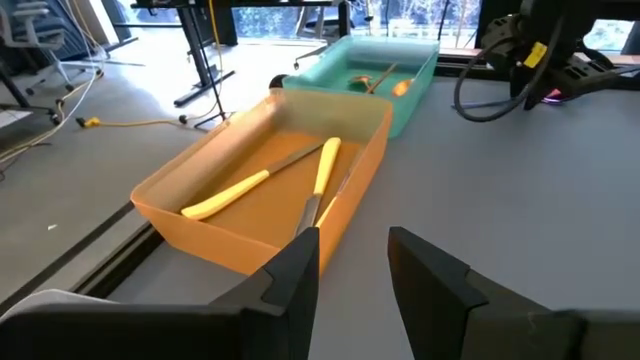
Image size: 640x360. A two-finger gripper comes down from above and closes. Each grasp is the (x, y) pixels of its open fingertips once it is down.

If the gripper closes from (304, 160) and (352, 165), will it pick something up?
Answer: Yes

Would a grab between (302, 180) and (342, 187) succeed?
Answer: Yes

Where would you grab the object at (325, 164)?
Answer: [[311, 166], [341, 169]]

